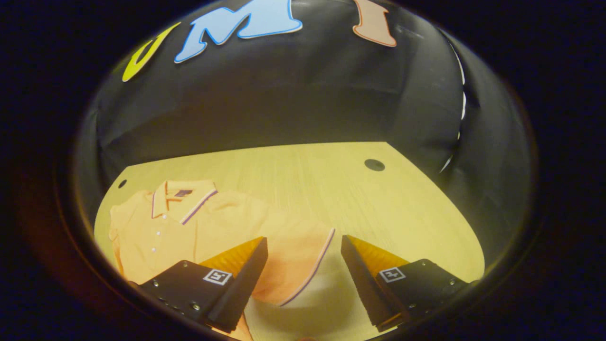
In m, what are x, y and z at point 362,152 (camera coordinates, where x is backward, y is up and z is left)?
(-0.401, 0.058, -0.166)

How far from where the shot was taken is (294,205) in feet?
0.80

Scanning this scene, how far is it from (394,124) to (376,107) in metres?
0.11

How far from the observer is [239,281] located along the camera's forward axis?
0.06m

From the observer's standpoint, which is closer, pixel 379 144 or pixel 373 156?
pixel 373 156

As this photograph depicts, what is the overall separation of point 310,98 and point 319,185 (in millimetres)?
247

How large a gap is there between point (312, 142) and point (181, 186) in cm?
37.8

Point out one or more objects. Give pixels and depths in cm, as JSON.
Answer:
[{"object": "table", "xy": [360, 199], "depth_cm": 25.5}, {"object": "shirt", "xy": [189, 227], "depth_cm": 17.9}]

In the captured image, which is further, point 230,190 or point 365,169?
point 365,169

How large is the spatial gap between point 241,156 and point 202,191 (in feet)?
0.53

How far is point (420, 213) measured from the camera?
0.21 m

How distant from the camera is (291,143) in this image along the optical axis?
434 millimetres

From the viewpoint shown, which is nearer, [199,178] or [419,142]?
[199,178]

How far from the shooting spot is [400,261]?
75 mm

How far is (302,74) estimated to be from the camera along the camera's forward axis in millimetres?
292

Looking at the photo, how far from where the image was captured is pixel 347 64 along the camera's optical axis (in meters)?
0.28

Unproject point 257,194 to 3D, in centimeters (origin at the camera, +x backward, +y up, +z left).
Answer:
(-26.3, -5.0, 8.3)

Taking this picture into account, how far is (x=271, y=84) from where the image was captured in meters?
0.30
